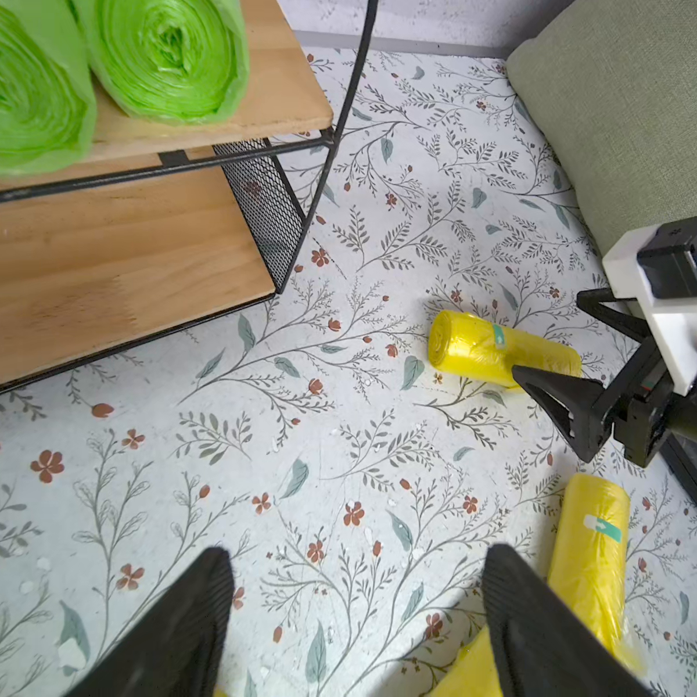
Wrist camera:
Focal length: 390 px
[INFO] TCP lateral offset to the yellow trash-bag roll at (477, 349): right 0.09 m
[INFO] EE-frame delta to the green roll at (168, 49): left 0.06 m, then up 0.11 m, then forward 0.09 m
[INFO] the yellow trash-bag roll at (477, 349) forward distance from tips along the gripper's pointing direction: 0.23 m
